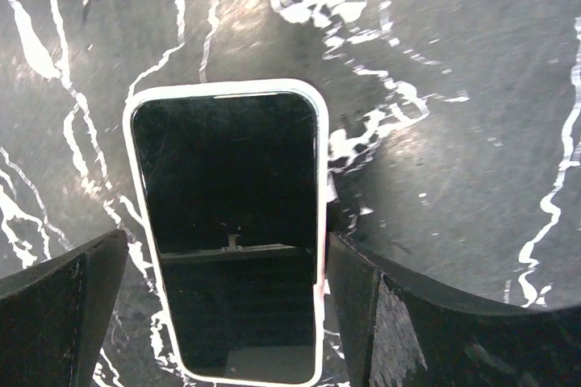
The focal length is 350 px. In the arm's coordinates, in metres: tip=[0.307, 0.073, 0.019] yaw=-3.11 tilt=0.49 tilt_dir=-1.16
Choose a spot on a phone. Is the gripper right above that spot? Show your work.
Phone: pixel (225, 139)
Where the gripper would land: (224, 235)
Offset right in the image ~ 0.000 m
Offset up in the image ~ 0.042 m
Image right, in the arm's axes = (cos(yaw), sin(yaw)) = (cos(-3.11), sin(-3.11)) = (-1.000, -0.032)
Image up, in the arm's axes = (-sin(yaw), cos(yaw)) = (0.032, -1.000)
Move = offset right * image right + offset up * image up = 0.000 * (-1.000, -0.032) + 0.042 * (0.032, -1.000) = (0.001, -0.042) m
New position = tip + move = (0.307, 0.073) + (0.001, -0.042) = (0.308, 0.031) m
Distance to move = sqrt(0.001**2 + (-0.042)**2) = 0.042 m
Lined up (within 0.02 m)? 0.042 >= 0.02, so no
